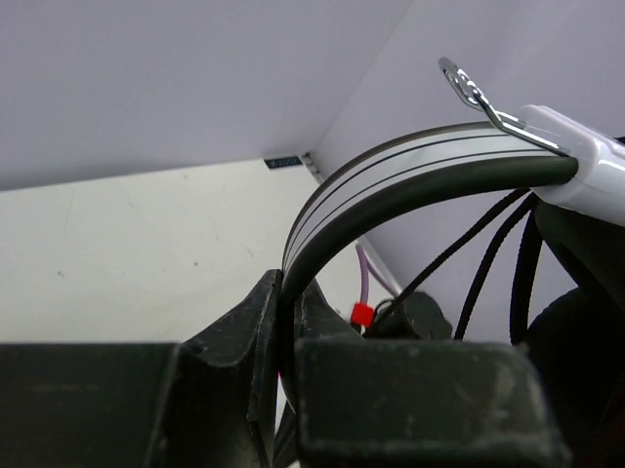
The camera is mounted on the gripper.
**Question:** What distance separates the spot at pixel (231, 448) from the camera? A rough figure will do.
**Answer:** Depth: 0.06 metres.

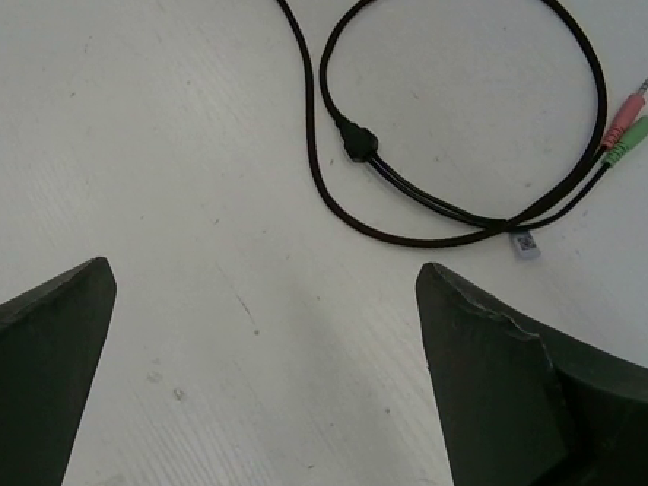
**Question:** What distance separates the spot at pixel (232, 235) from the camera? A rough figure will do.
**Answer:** Depth: 0.30 metres.

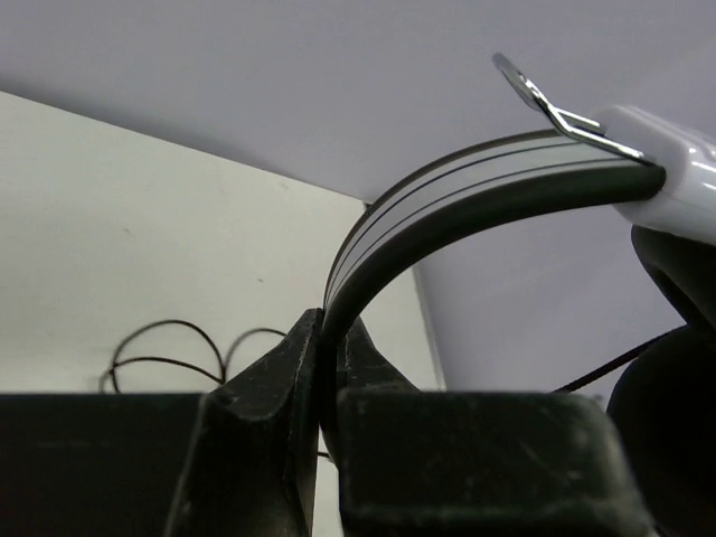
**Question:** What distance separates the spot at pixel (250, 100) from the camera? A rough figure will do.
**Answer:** Depth: 0.63 metres.

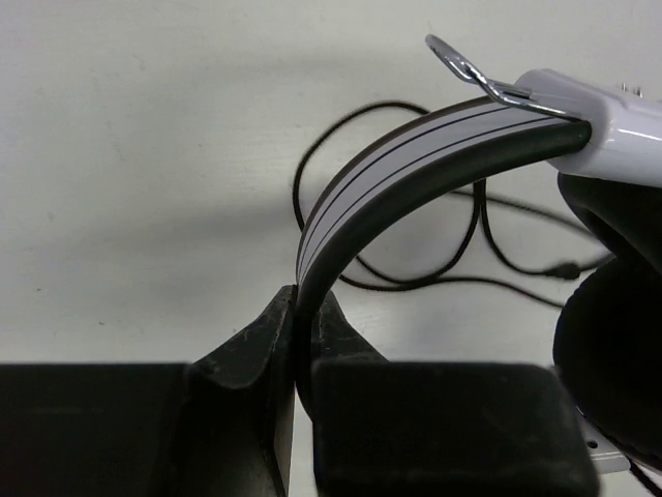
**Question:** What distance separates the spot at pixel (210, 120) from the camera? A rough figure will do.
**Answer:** Depth: 0.28 metres.

